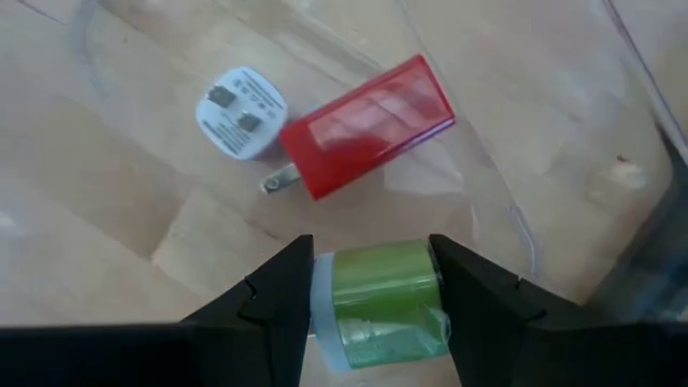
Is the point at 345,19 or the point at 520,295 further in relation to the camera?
the point at 345,19

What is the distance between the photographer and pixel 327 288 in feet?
0.30

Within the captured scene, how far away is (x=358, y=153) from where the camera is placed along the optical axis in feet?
0.39

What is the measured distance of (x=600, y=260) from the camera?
167 mm

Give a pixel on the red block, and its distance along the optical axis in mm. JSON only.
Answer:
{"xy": [366, 128], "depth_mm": 117}

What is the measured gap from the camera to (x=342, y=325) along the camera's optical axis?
89 mm

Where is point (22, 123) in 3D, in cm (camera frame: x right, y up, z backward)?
(-15.7, 3.3, -16.9)

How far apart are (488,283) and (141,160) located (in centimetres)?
16.4

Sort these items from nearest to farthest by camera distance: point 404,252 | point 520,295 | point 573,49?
1. point 520,295
2. point 404,252
3. point 573,49

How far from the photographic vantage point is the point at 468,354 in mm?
80

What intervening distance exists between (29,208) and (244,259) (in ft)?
0.36

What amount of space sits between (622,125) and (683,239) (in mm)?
57

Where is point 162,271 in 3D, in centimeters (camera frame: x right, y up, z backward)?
(-8.9, -3.9, -17.1)

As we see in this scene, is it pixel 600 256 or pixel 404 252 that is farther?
pixel 600 256

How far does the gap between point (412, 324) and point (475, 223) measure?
3.68 inches

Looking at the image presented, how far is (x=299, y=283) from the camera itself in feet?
0.27

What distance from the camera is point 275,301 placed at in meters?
0.07

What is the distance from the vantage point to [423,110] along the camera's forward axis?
0.12 metres
